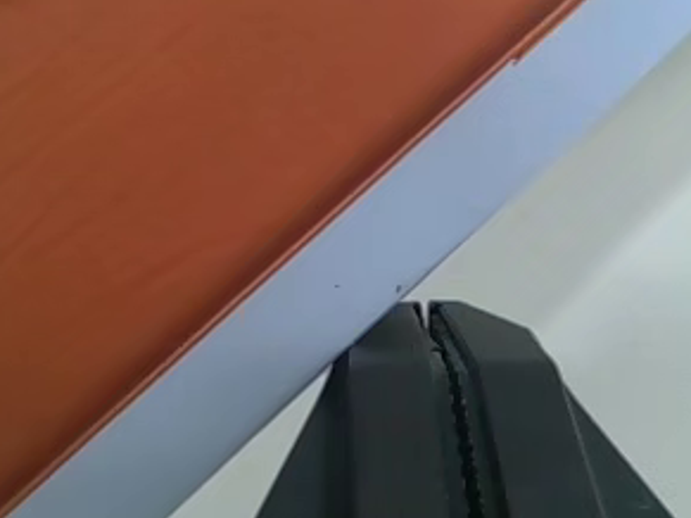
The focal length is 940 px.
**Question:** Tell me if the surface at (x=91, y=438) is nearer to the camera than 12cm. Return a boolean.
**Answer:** true

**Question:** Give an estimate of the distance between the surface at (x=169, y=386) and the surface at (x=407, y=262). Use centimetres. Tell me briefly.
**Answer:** About 2.5cm apart.

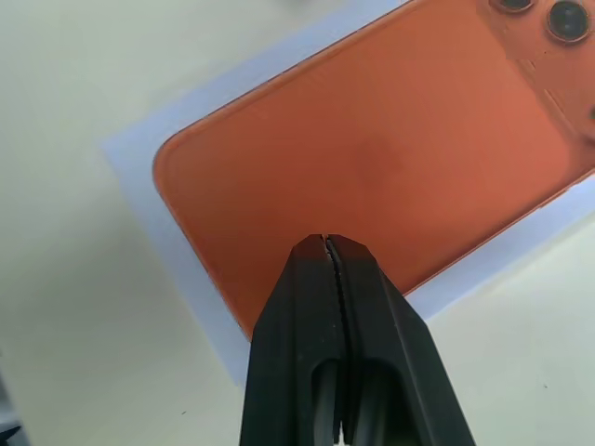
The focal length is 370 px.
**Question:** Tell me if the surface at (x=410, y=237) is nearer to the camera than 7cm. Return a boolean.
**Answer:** false

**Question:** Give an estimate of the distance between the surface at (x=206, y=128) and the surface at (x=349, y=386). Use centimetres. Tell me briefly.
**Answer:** About 8.0cm apart.

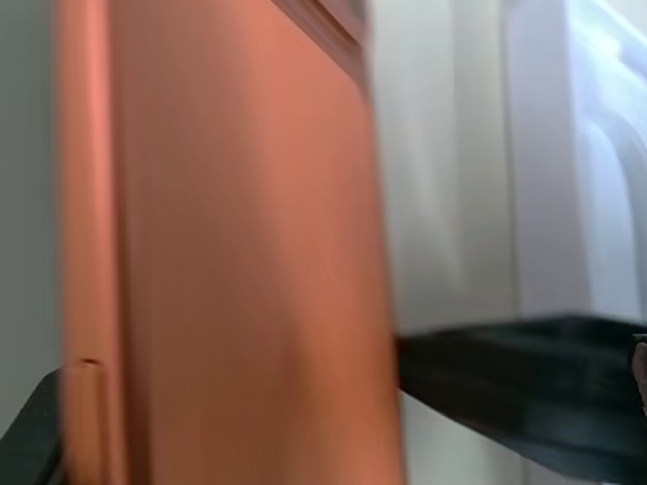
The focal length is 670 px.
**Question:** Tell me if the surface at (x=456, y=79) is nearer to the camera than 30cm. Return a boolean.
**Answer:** true

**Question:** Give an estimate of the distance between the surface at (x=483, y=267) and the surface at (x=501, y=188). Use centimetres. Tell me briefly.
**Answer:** About 2.8cm apart.

